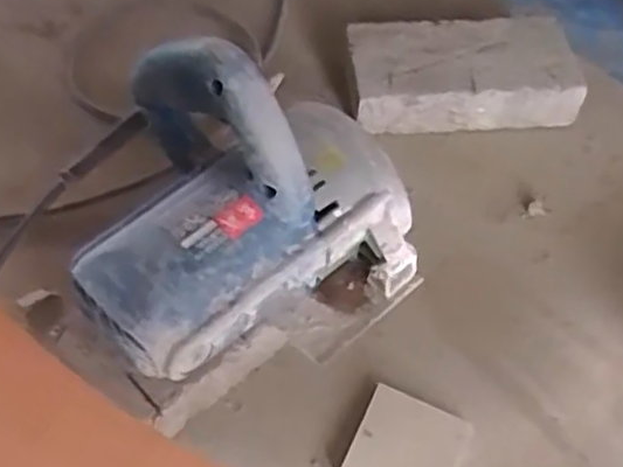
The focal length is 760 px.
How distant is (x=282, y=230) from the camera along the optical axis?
450 millimetres

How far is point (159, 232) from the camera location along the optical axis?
1.423ft

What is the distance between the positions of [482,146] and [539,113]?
5.7 cm

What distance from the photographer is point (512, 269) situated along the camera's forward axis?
1.933ft

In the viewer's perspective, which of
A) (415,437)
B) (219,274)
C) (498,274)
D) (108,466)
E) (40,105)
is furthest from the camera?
(40,105)

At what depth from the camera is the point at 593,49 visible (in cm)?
79.5

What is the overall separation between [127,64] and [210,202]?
0.914ft

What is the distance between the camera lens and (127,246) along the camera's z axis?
0.433 meters

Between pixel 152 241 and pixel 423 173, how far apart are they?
287 mm

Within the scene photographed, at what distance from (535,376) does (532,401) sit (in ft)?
0.059

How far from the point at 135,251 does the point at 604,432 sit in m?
0.339

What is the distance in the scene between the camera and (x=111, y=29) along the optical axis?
68.8 centimetres

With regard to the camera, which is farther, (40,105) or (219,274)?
(40,105)

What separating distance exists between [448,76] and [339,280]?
235 millimetres

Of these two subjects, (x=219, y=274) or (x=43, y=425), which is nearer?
(x=43, y=425)

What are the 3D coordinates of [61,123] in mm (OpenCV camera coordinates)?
(-209, -92, 638)

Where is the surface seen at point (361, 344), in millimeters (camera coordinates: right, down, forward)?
(36, 79, 543)

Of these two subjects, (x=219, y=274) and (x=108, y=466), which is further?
(x=219, y=274)

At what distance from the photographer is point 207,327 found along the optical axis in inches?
16.85

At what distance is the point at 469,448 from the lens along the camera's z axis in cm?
49.9

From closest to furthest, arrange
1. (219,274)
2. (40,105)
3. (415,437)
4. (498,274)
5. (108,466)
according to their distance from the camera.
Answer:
(108,466)
(219,274)
(415,437)
(498,274)
(40,105)

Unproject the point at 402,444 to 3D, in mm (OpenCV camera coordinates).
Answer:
(59, 137, 496)

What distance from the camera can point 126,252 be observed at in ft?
1.412
